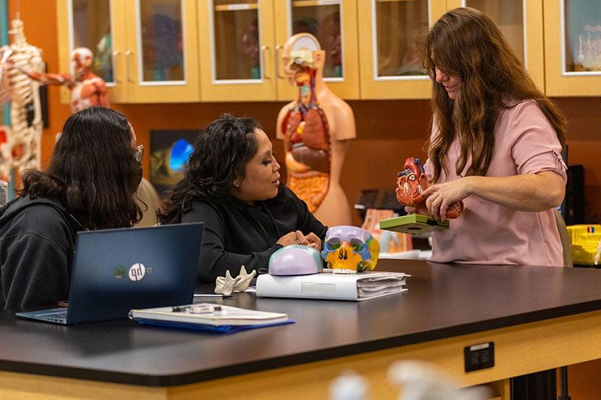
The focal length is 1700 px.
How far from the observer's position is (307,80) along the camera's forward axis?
6.58 m

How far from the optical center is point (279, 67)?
6952mm

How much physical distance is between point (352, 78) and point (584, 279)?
2.81 meters

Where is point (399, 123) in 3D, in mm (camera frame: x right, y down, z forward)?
(416, -321, 7144)

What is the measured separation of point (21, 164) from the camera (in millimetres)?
8207

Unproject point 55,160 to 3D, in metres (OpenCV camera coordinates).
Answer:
(-0.59, -0.09, 4.08)

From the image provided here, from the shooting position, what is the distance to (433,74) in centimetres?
453

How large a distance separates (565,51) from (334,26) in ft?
3.84

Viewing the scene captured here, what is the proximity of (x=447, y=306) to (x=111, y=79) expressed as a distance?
4.42m

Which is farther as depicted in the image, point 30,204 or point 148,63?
point 148,63

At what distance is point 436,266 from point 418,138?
266 cm

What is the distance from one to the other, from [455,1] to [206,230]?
2.33 meters

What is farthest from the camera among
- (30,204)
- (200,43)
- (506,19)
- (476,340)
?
(200,43)

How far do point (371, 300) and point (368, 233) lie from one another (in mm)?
359

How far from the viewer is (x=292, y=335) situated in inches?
123

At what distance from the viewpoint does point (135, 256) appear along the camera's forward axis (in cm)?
336

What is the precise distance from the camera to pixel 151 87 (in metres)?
7.50

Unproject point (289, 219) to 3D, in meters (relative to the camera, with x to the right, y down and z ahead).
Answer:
(-0.03, 0.05, 4.56)

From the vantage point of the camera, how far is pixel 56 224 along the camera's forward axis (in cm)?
387

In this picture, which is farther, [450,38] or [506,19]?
[506,19]

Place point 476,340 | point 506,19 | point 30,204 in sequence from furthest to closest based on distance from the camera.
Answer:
point 506,19 > point 30,204 > point 476,340

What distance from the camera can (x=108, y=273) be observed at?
10.9 ft

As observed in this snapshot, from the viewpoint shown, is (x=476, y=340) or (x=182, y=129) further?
(x=182, y=129)
